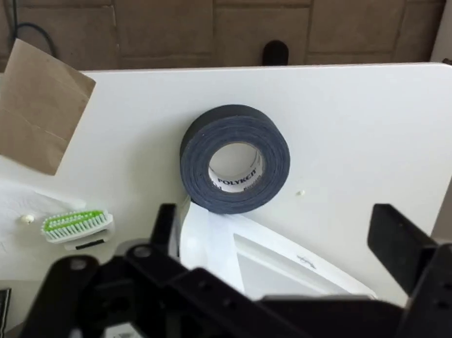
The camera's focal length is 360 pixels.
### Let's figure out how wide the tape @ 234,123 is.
15.1 cm.

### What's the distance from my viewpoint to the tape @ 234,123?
46.4 cm.

